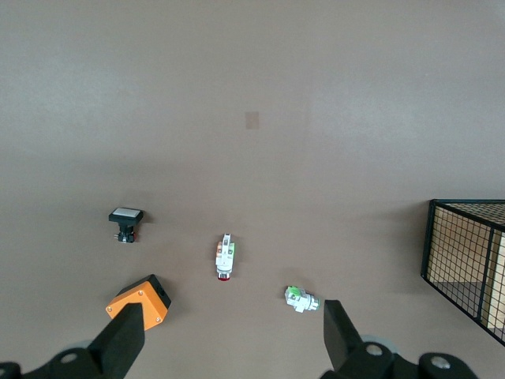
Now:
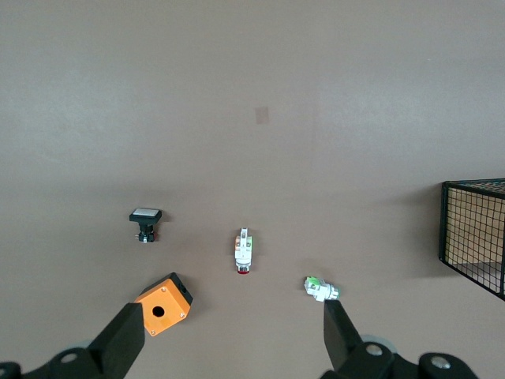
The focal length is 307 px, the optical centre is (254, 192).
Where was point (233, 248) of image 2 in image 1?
[215, 254]
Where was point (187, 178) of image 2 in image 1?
[171, 180]
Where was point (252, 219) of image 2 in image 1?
[236, 226]
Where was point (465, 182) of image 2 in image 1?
[452, 202]
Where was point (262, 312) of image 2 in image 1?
[240, 318]
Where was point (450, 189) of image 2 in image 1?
[437, 208]
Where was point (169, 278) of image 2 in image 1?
[147, 280]
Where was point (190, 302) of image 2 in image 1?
[168, 306]
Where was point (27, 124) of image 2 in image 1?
[3, 112]
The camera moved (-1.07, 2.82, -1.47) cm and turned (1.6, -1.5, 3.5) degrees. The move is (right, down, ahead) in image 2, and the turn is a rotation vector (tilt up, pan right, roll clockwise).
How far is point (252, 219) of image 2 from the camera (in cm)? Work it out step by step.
Same point in image 1: (236, 226)
Lens distortion: small
Corrected for the turn = (236, 226) rotated by (-1.6, 1.5, -3.5) degrees = (246, 235)
Parallax in y = 235 − 219 = 16 px
Pixels from centre = 235 − 192 = 43 px
Depth = (focal length × move down − pixels from centre × move ahead) / parallax = (307 × 2.82 − 43 × (-1.47)) / 16 = (865.74 − (-63.21)) / 16 = 928.95 / 16 = 58.1 cm
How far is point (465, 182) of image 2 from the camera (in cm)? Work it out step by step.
Same point in image 1: (452, 202)
Lens distortion: small
Corrected for the turn = (452, 202) rotated by (-1.6, 1.5, -3.5) degrees = (464, 198)
Parallax in y = 198 − 182 = 16 px
Pixels from centre = 198 − 192 = 6 px
Depth = (focal length × move down − pixels from centre × move ahead) / parallax = (307 × 2.82 − 6 × (-1.47)) / 16 = (865.74 − (-8.82)) / 16 = 874.56 / 16 = 54.7 cm
